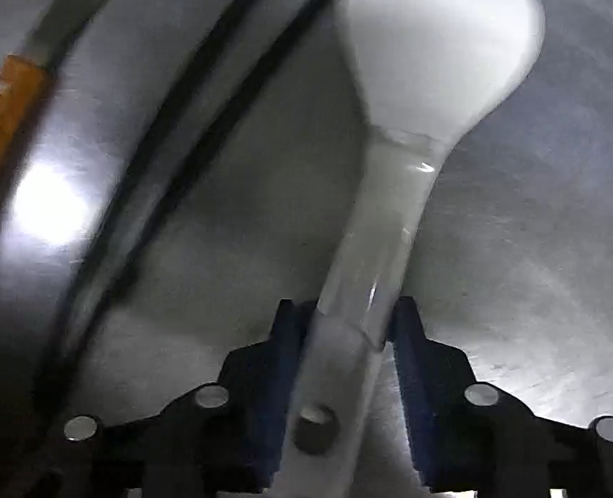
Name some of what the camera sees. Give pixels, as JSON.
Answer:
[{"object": "white rice paddle", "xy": [435, 30]}]

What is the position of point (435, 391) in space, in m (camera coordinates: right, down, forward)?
(0.027, 0.031, 0.089)

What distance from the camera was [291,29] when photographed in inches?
6.26

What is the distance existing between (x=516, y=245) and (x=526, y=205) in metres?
0.016

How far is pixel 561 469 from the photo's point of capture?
0.064 m

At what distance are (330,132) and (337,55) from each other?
32 mm

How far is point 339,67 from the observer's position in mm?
156

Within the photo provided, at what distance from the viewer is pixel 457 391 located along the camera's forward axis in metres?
0.088

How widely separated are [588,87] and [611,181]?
41mm

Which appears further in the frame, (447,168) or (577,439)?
(447,168)

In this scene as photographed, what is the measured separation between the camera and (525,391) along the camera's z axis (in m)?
0.145

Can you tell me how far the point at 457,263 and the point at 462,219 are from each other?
1.6cm

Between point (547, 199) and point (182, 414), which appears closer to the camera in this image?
point (182, 414)

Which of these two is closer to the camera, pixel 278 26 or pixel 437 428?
pixel 437 428

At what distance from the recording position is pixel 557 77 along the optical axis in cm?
14.8

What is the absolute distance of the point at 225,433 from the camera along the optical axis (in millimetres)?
79

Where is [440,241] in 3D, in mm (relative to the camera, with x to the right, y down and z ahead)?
(47, -2, 150)

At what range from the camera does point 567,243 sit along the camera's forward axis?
145 mm
